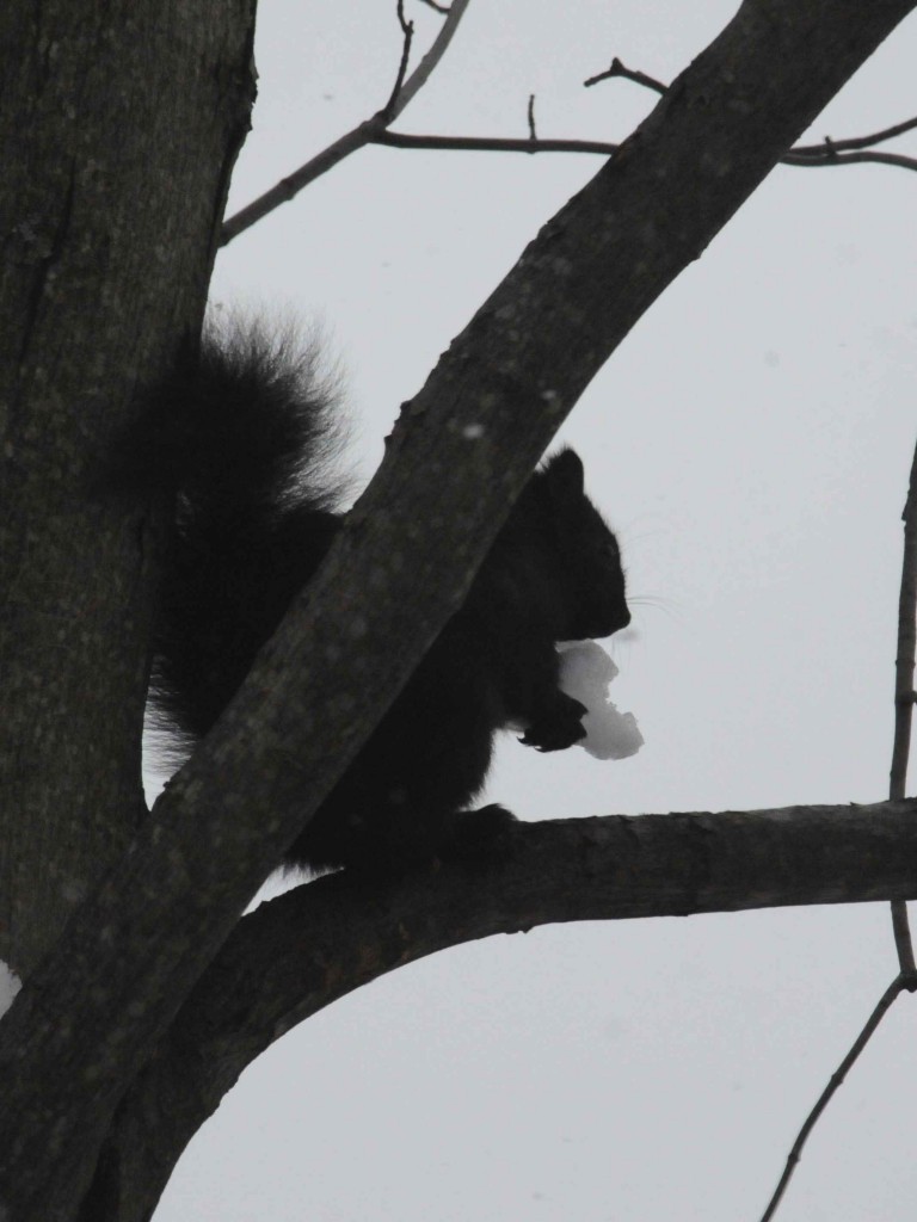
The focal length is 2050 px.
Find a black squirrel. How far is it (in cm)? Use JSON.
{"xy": [277, 545], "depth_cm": 82.8}
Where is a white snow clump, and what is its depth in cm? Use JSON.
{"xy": [594, 695], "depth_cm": 101.9}
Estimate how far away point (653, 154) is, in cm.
64.3
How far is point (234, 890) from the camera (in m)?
0.636
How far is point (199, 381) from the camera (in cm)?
73.9
